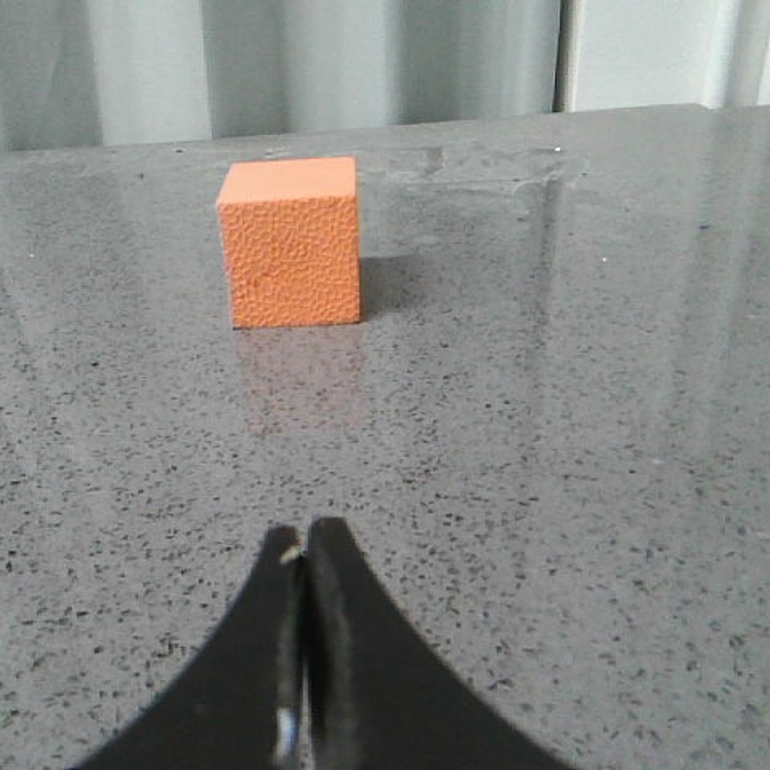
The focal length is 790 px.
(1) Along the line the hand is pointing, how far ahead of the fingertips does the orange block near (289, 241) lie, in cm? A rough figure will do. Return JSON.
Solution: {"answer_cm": 24}
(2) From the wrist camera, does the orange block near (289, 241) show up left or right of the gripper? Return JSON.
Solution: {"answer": "left"}
